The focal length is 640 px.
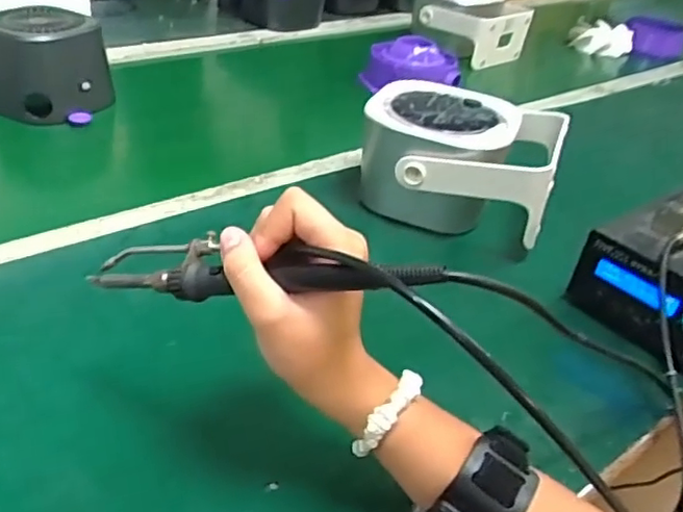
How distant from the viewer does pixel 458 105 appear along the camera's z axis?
2.125ft

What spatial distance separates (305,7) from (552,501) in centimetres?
106.7

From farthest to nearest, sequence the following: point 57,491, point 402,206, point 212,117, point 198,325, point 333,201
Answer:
point 212,117, point 333,201, point 402,206, point 198,325, point 57,491

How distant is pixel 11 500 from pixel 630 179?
0.801 m

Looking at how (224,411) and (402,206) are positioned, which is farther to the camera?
(402,206)

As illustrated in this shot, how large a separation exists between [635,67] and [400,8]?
0.564 metres

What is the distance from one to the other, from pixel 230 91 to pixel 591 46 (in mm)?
769

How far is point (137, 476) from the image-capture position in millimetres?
360

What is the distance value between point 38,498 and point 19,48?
0.558 metres

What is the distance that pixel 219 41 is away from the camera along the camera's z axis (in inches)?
43.00

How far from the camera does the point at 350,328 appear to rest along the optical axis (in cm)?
31.7

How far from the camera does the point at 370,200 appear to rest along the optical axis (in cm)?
64.8

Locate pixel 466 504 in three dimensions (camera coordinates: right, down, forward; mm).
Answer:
(62, 123, 321)

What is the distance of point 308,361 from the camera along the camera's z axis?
1.010ft

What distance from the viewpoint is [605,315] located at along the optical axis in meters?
0.544

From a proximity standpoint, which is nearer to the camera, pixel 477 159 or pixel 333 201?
pixel 477 159

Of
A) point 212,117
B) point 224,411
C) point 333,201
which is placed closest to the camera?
point 224,411

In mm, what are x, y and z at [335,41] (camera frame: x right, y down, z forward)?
(-12, -407, 1207)

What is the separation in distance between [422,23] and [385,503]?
1017 millimetres

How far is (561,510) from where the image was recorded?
317 millimetres

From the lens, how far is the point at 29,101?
2.377 ft

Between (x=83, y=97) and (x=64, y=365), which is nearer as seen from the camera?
(x=64, y=365)

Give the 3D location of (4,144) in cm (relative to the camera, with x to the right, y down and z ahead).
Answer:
(-42.4, -14.1, 77.6)
